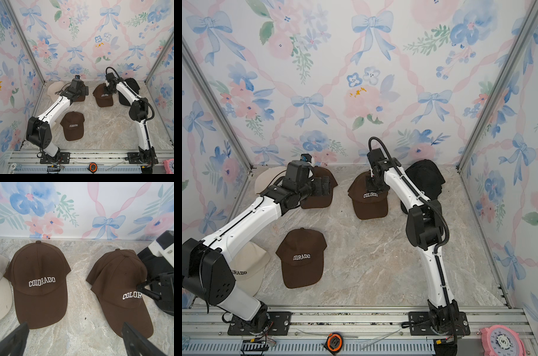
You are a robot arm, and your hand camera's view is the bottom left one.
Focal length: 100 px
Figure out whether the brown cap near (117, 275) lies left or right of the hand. right
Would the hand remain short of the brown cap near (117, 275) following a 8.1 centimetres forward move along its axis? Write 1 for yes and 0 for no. 1
